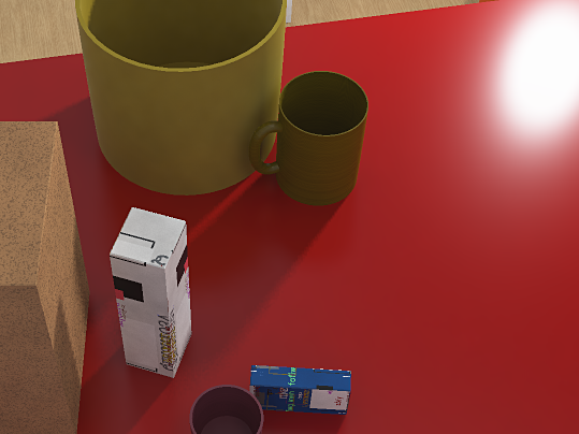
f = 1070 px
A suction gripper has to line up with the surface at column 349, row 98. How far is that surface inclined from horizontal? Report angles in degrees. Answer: 90
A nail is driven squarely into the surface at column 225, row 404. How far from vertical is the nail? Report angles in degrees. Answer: 80
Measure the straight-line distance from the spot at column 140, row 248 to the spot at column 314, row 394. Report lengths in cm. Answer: 18.5
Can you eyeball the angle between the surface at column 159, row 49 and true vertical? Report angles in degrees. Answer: 1
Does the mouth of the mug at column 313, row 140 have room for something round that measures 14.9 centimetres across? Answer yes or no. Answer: No
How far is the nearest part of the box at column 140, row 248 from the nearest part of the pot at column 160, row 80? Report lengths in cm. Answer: 13.4
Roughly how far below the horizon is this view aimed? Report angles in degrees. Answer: 52
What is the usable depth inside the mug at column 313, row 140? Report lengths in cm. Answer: 8.9
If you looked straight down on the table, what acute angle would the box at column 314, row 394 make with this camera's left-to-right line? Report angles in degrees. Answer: 2
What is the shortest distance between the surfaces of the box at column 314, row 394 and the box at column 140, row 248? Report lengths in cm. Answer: 6.2
